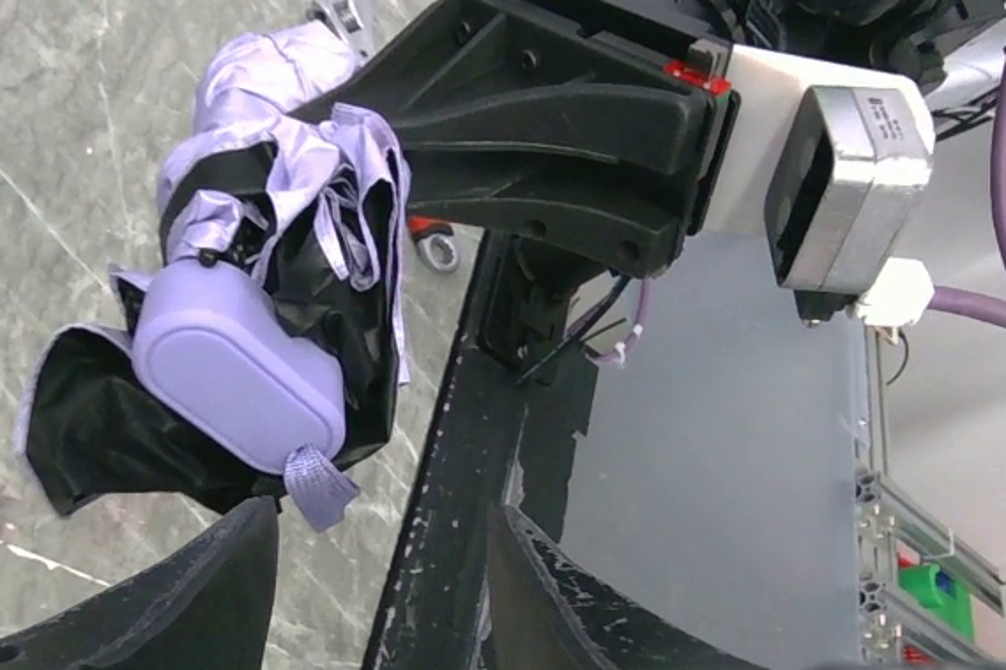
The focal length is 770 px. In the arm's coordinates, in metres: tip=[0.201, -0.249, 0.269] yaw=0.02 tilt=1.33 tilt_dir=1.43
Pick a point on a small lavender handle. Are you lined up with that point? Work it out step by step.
Small lavender handle: pixel (237, 361)
Going straight down, the gripper lands at: (99, 642)
Gap right in the image: about -0.027 m (as if seen from straight overhead; perspective puts the point's pixel right of the landing spot)
Gap up in the image: about 0.033 m
Image right, in the arm's axes = (cos(yaw), sin(yaw)) = (cos(0.02), sin(0.02)) = (1.000, 0.020)
Image up, in the arm's axes = (-sin(yaw), cos(yaw)) = (-0.020, 1.000)
Move = gap right * image right + gap up * image up = -0.027 * (1.000, 0.020) + 0.033 * (-0.020, 1.000) = (-0.028, 0.032) m
New position = tip + move = (0.201, -0.249) + (-0.028, 0.032) = (0.173, -0.217) m
Distance to move = sqrt((-0.028)^2 + 0.032^2) = 0.043 m
Lined up (within 0.02 m)? 0.043 >= 0.02, so no
